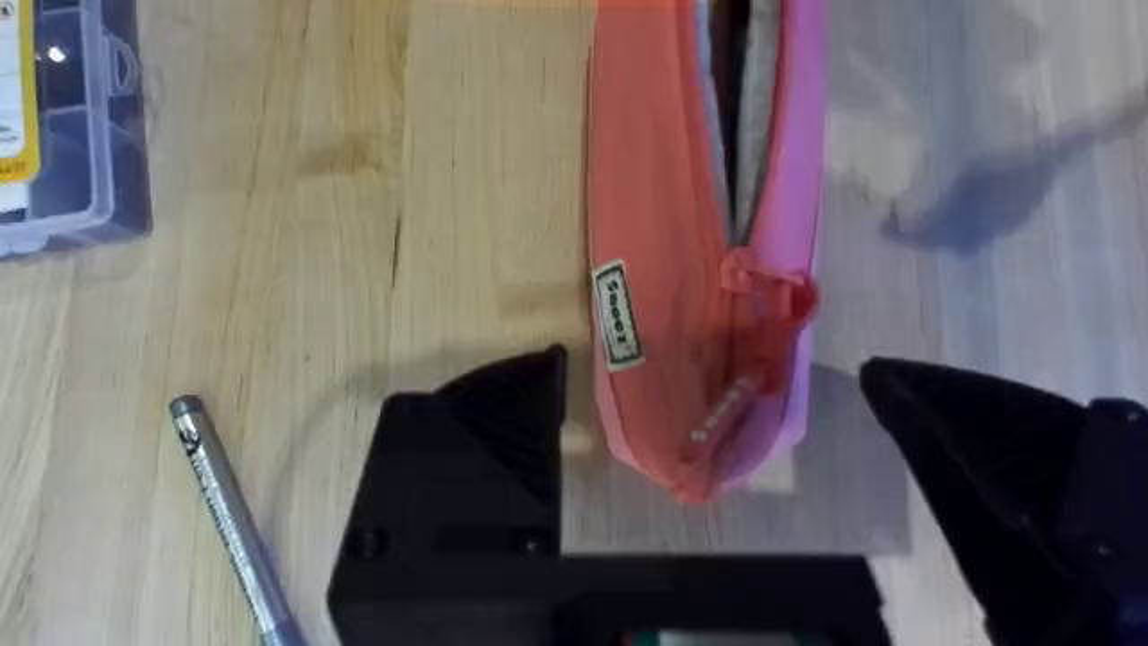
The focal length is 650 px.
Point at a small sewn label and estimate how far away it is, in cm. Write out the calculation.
Pixel: (612, 293)
Edge pixels: (605, 266), (627, 367)
Size in pixels = sqrt((627 - 605)^2 + (367 - 266)^2) = 103 px
Actual size ≈ 3.5 cm
Depth = focal length * actual size / size in pixels = 650 * 3.5 / 103 = 22.1 cm
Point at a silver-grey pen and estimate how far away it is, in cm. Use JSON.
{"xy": [225, 501], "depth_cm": 25.7}
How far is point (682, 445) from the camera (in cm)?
20.7
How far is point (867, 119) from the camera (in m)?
0.285
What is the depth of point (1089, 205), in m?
0.277
